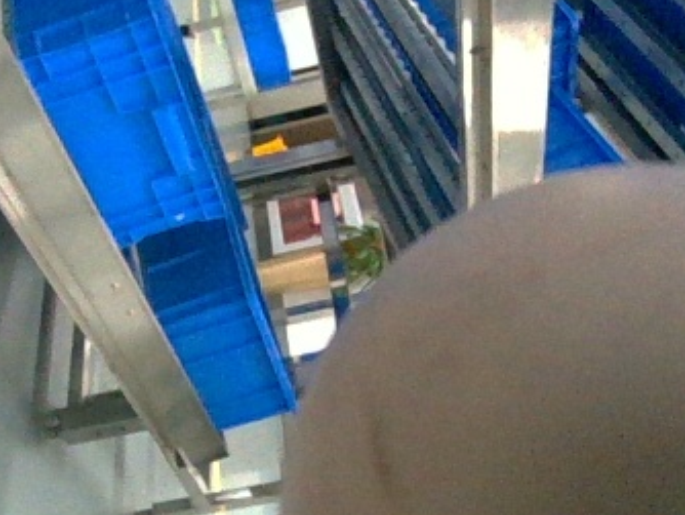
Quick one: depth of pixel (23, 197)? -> 94.7 cm
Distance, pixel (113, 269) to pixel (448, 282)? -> 104.0 cm
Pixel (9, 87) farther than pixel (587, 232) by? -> 79.1 cm
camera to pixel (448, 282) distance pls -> 6.4 cm
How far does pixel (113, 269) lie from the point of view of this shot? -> 105.9 cm
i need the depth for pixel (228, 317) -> 123.1 cm
